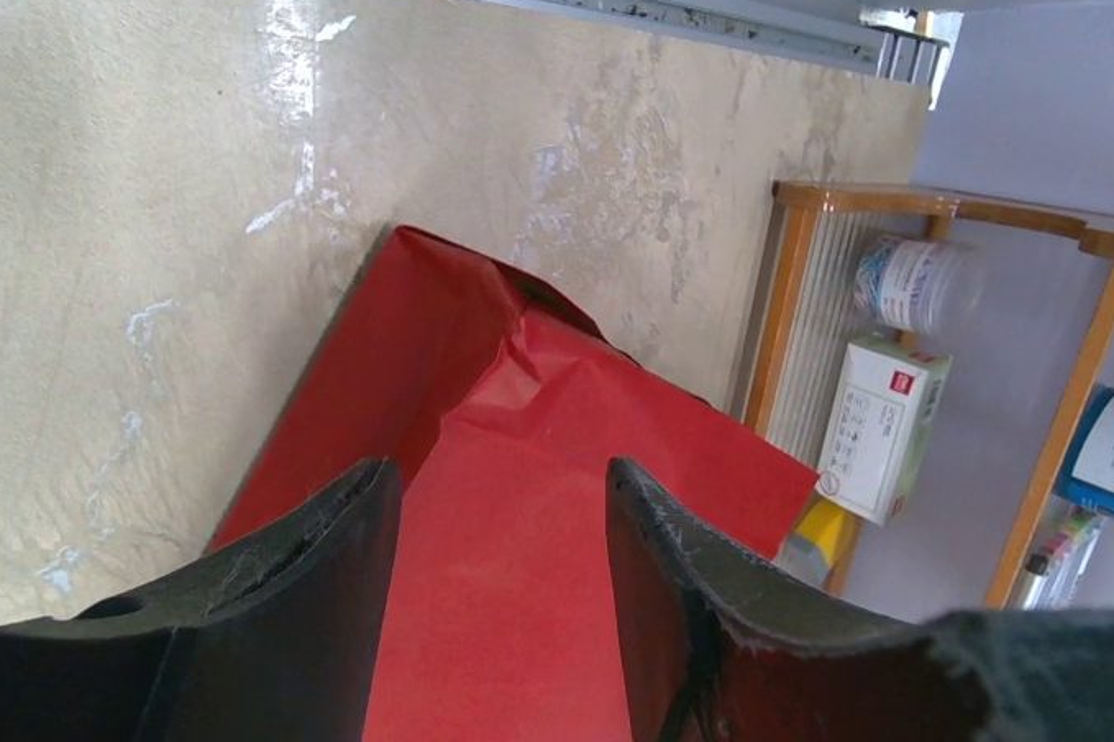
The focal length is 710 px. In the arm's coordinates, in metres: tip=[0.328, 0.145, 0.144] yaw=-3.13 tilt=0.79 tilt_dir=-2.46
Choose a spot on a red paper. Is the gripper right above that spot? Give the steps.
Red paper: pixel (466, 380)
Spot straight below the gripper: (277, 312)
Gap right in the picture: about 0.027 m
Gap up in the picture: about -0.006 m
Picture right, in the arm's axes = (cos(yaw), sin(yaw)) = (cos(-3.13), sin(-3.13)) = (-1.000, -0.012)
Picture up, in the arm's axes = (-sin(yaw), cos(yaw)) = (0.012, -1.000)
Move = gap right * picture right + gap up * picture up = 0.027 * (-1.000, -0.012) + (-0.006) * (0.012, -1.000) = (-0.027, 0.006) m
Goal = tip + move = (0.328, 0.145) + (-0.027, 0.006) = (0.301, 0.151) m
Length of the move = sqrt((-0.027)^2 + 0.006^2) = 0.028 m
Lined up (within 0.02 m)? 0.028 >= 0.02, so no
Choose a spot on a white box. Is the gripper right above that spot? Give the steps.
White box: pixel (891, 376)
Spot straight below the gripper: (277, 312)
Gap right in the picture: about 0.351 m
Gap up in the picture: about -0.097 m
Picture right, in the arm's axes = (cos(yaw), sin(yaw)) = (cos(-3.13), sin(-3.13)) = (-1.000, -0.012)
Picture up, in the arm's axes = (-sin(yaw), cos(yaw)) = (0.012, -1.000)
Move = gap right * picture right + gap up * picture up = 0.351 * (-1.000, -0.012) + (-0.097) * (0.012, -1.000) = (-0.352, 0.093) m
Goal = tip + move = (0.328, 0.145) + (-0.352, 0.093) = (-0.024, 0.238) m
Length of the move = sqrt((-0.352)^2 + 0.093^2) = 0.364 m
Lined up (within 0.02 m)? 0.364 >= 0.02, so no
